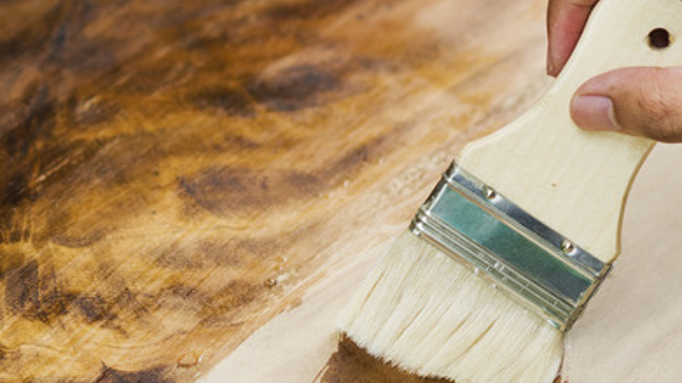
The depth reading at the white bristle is 533 mm.
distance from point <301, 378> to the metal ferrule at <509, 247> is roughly 86 mm
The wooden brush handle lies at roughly 525 mm from the camera.
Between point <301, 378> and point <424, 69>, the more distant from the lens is point <424, 69>.
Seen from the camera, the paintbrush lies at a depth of 527 mm.
